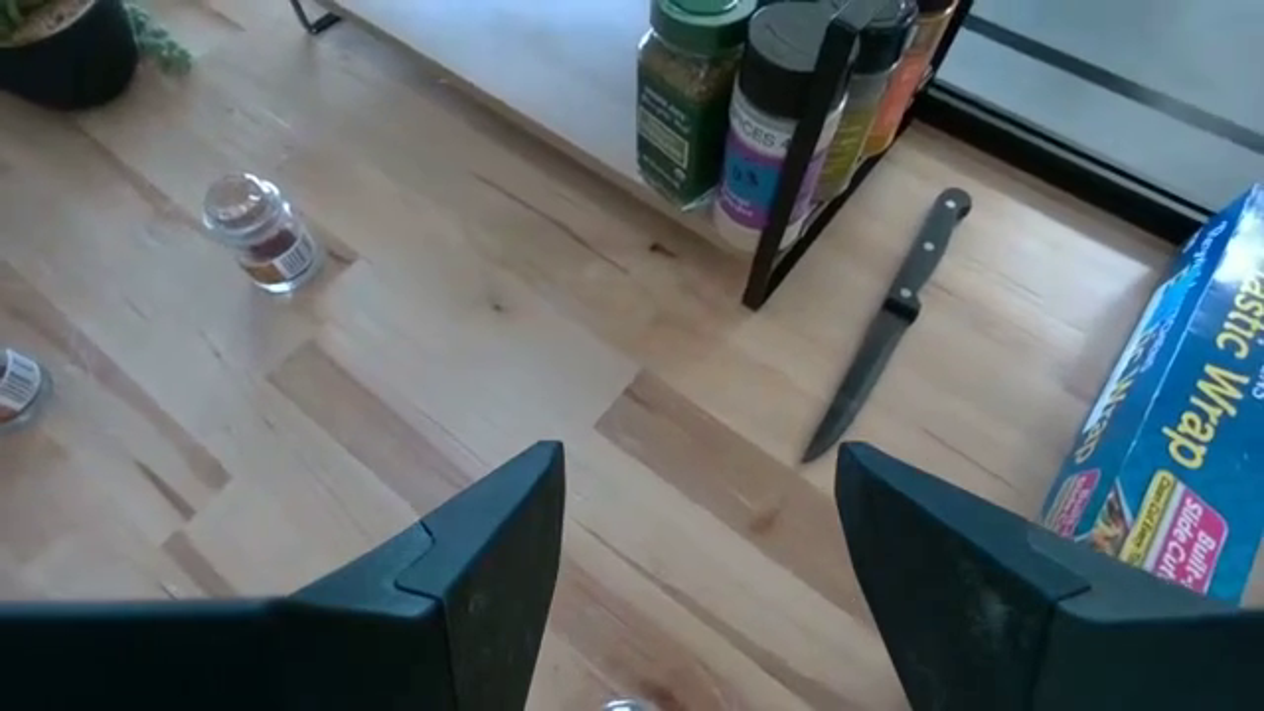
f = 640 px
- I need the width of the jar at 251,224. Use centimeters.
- 3.8 cm
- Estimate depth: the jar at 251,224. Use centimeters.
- 32.9 cm
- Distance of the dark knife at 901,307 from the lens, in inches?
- 14.3 in
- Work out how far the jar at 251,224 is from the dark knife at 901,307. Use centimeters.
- 35.4 cm
